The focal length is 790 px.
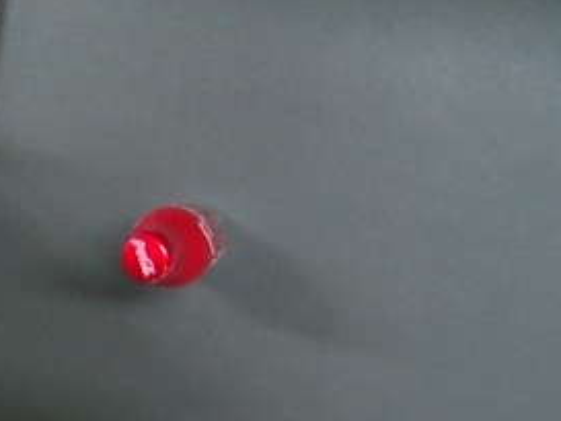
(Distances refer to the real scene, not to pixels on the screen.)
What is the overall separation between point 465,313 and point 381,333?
0.07 m

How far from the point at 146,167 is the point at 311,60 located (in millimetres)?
150

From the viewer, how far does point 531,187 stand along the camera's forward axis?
611mm

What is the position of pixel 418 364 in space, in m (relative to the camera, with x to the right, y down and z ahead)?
(0.105, 0.119, 0.615)

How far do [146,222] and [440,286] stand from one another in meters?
0.25

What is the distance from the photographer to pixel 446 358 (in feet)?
2.02

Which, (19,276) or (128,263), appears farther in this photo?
(19,276)

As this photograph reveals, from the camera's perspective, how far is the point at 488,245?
61.2 cm

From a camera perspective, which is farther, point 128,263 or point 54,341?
point 54,341

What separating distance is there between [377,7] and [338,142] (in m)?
0.11

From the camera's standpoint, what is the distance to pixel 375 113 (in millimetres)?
612

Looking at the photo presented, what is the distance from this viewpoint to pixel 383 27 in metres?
0.61

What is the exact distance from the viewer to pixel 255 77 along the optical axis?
0.61 metres

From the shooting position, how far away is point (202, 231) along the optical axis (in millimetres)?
507

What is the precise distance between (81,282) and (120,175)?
0.09 meters

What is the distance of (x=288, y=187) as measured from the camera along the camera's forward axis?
2.013 ft

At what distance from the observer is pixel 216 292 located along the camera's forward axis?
616 mm

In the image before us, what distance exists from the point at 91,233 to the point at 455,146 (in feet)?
0.94

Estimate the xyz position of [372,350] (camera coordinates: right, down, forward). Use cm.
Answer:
(7.0, 10.9, 61.5)

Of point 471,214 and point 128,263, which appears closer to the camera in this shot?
point 128,263

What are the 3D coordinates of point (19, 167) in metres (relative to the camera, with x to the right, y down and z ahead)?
(-0.207, -0.034, 0.616)
